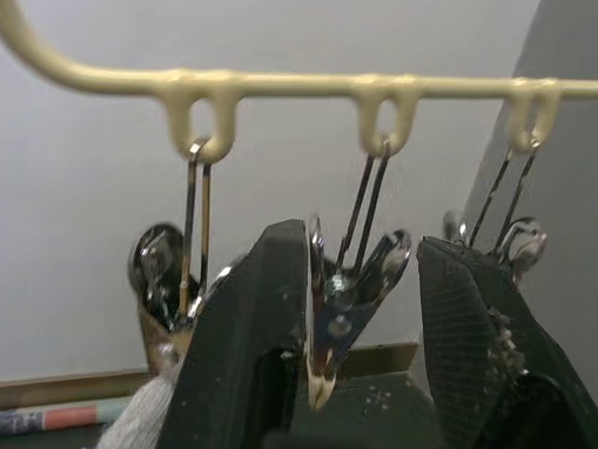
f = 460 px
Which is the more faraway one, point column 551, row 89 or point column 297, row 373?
point column 551, row 89
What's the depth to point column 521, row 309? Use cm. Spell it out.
seven centimetres
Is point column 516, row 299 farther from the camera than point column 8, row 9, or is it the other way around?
point column 8, row 9
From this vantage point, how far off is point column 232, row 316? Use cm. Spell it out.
seven centimetres
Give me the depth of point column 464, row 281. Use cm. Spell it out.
eight centimetres
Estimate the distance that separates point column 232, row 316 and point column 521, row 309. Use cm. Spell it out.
four centimetres
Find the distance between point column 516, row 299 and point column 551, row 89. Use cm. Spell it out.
ten centimetres
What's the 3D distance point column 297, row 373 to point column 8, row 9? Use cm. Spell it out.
twelve centimetres
